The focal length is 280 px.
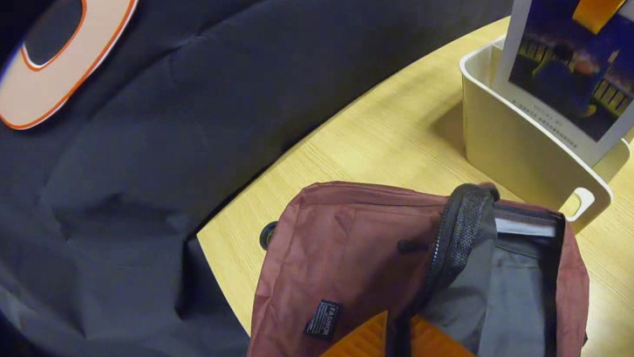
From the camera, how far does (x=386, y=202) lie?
11.38 inches

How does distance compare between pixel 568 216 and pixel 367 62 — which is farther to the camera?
pixel 367 62

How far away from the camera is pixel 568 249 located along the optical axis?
0.209 meters

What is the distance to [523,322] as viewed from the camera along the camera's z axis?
8.49 inches

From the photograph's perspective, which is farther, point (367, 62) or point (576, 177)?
point (367, 62)

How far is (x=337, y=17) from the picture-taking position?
0.330 m

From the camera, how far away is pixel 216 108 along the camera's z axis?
36.0 centimetres

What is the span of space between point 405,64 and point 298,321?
0.596 meters

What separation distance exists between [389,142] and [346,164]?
90 millimetres

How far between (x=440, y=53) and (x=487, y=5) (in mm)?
214

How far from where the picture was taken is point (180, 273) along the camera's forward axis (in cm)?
45.4

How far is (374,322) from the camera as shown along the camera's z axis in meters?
0.120

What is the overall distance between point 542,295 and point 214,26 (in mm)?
531

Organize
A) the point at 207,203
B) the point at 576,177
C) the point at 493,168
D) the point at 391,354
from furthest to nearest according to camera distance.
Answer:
1. the point at 207,203
2. the point at 493,168
3. the point at 576,177
4. the point at 391,354

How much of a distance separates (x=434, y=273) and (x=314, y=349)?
0.188 metres

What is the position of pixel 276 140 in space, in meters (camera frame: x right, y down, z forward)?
(-0.076, -0.079, 0.499)

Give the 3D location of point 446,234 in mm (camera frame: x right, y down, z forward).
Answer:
(64, 31, 125)

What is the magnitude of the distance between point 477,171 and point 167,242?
1.827 feet

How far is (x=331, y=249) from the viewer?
28.5 cm

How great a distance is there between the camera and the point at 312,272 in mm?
279

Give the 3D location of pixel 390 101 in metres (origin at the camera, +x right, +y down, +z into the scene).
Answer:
(0.142, -0.182, 0.542)

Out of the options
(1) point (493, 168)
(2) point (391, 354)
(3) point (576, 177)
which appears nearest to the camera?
(2) point (391, 354)

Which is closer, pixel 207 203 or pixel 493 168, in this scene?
pixel 493 168
